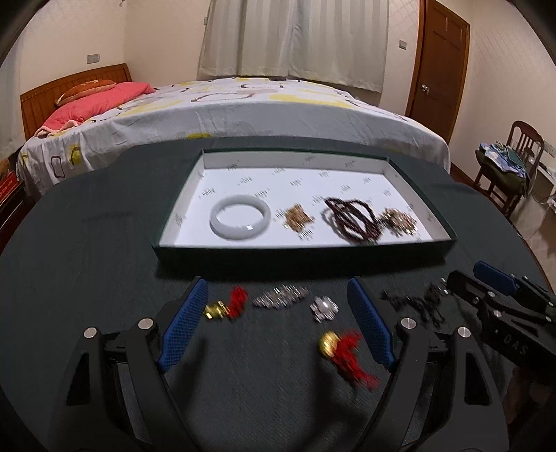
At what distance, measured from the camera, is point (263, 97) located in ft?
1.893

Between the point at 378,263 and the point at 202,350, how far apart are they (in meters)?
0.179

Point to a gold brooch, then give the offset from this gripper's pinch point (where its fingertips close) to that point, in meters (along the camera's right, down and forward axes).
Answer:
(398, 221), offset (0.151, -0.039, 0.109)

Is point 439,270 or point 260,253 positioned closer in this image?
point 260,253

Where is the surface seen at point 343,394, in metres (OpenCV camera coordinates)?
(0.047, 0.121, 0.112)

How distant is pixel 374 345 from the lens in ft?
0.243

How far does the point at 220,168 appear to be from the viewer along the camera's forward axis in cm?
33.4

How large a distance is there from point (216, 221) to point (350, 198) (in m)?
0.184

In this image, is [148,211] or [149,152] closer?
[148,211]

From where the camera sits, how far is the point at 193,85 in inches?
48.43

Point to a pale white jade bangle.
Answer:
(240, 222)

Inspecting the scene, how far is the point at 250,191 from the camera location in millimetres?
289

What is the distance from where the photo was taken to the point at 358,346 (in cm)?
14.1

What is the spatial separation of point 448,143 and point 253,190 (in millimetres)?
2889

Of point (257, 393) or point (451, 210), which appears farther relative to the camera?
point (451, 210)

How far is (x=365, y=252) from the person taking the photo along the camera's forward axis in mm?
181

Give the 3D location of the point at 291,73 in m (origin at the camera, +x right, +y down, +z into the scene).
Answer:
(0.112, -1.307, 1.519)

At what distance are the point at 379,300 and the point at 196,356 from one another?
0.429 ft

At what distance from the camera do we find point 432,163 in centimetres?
52.8
